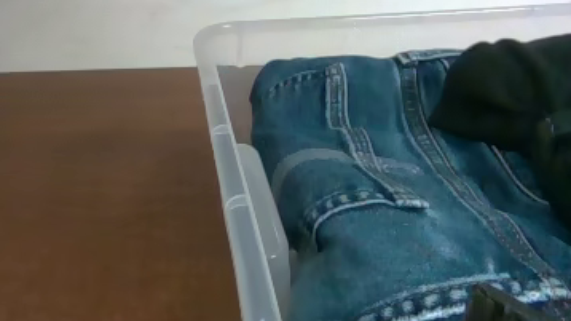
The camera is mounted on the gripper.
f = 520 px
Pixel (370, 261) — depth?
1) 0.20 m
2) 0.10 m
3) 0.42 m

1

Does the camera see pixel (262, 47) from a shorter distance than pixel (423, 146)?
1) No
2) Yes

1

does pixel (300, 162) sit further than 0.6 m away from the lens
1) No
2) Yes

1

What's the straight distance from pixel (47, 275) over to pixel (300, 162)?
1) 0.12 m
2) 0.19 m

2

How far is pixel (47, 275) from where the picture was taken?
1) 1.39 m
2) 0.67 m
3) 2.87 m
4) 0.33 m

4

does pixel (369, 186) exceed 0.1 m in distance from the camera
1) Yes
2) No

1

